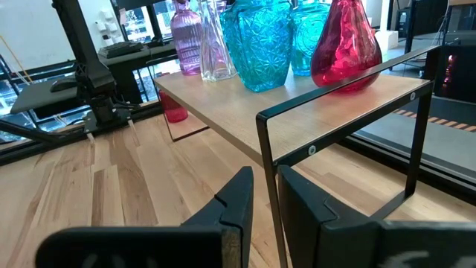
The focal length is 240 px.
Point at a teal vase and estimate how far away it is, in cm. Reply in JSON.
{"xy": [256, 25], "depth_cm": 25.2}
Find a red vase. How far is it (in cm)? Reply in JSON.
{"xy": [347, 53], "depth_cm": 22.7}
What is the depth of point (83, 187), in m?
0.443
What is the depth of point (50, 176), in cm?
50.4
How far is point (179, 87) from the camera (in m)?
0.387
